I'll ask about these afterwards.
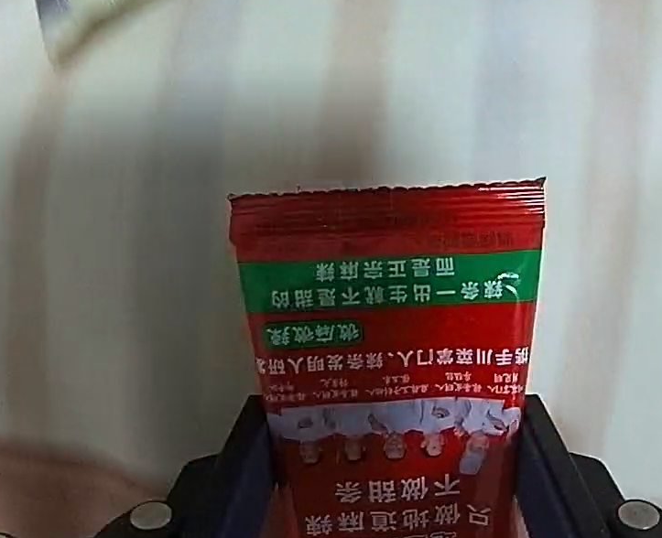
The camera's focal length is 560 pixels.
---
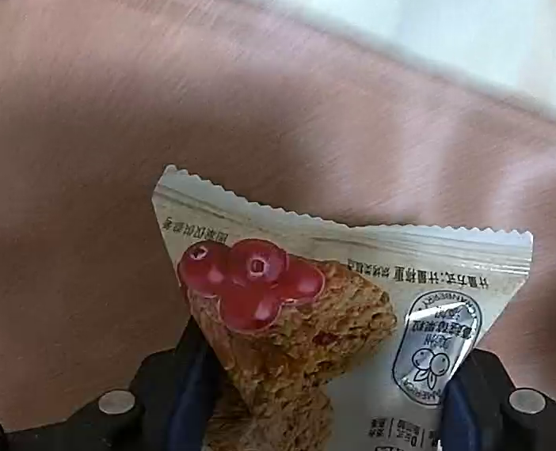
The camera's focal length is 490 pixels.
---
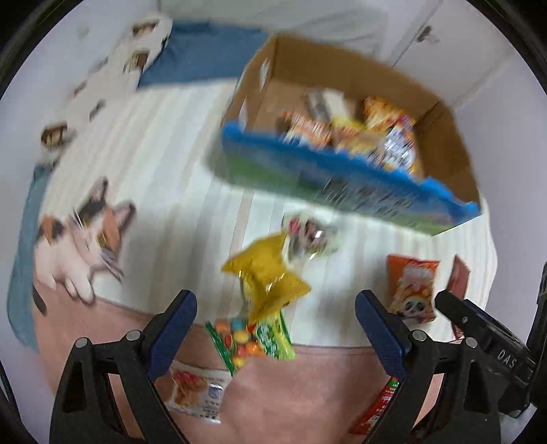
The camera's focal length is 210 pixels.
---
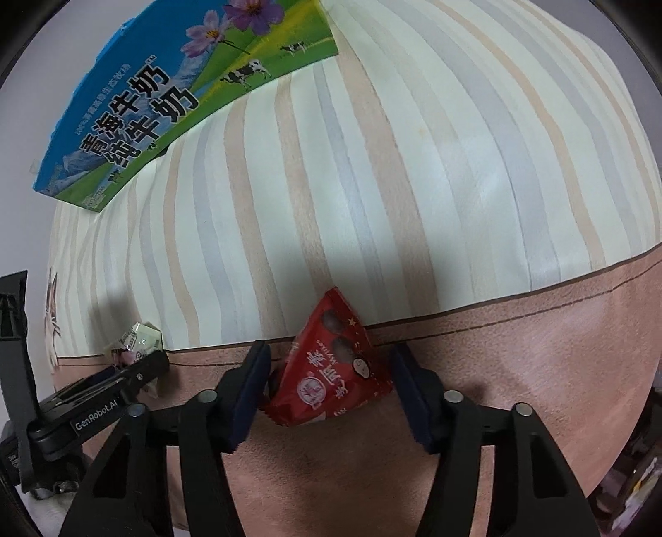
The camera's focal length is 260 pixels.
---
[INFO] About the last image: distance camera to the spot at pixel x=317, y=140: 5 inches
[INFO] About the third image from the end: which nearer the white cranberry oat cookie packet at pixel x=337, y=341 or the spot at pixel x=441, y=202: the white cranberry oat cookie packet at pixel x=337, y=341
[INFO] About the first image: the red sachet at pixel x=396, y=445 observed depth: 4 inches
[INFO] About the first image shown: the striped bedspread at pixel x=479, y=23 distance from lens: 6 inches
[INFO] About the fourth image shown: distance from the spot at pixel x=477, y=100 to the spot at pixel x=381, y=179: 3 inches
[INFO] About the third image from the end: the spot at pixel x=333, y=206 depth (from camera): 6 inches
